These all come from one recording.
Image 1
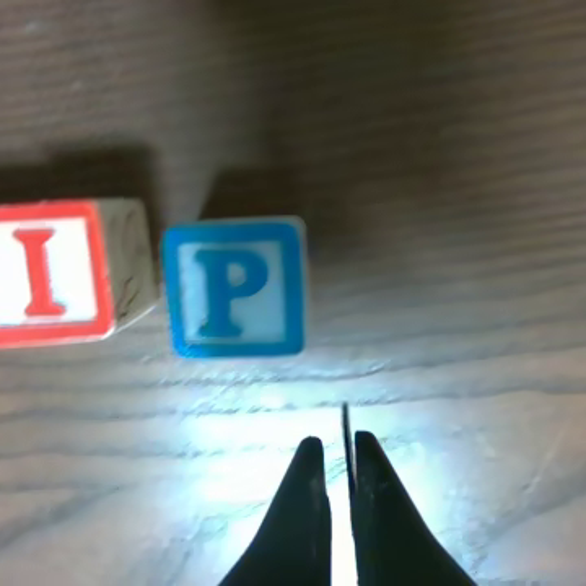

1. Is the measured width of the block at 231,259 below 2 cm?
Nope
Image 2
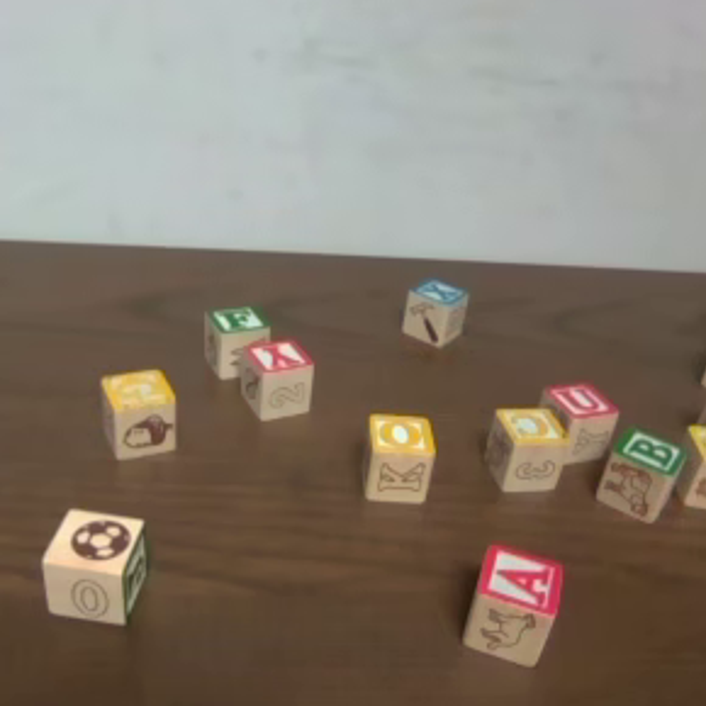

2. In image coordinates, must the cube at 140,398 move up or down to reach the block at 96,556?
Down
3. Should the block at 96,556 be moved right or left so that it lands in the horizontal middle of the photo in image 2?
Right
